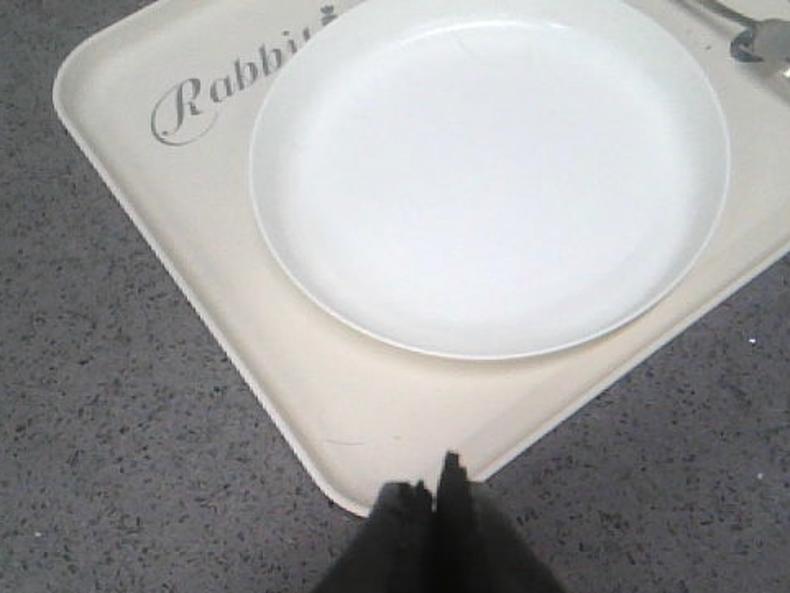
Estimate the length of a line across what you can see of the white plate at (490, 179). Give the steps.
True size ≈ 18.3 cm
Edge pixels: (250, 179), (726, 179)
Size in pixels = 726 − 250 = 476 px
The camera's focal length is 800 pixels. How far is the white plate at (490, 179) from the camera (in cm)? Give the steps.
Distance = focal length × true size ÷ size in pixels = 800 × 18.3 ÷ 476 = 30.8 cm
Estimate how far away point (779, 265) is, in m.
0.306
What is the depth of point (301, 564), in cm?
26.9
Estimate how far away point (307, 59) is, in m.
0.339
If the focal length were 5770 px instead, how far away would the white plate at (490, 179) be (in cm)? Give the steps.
Distance = focal length × true size ÷ size in pixels = 5770 × 18.3 ÷ 476 = 221.8 cm
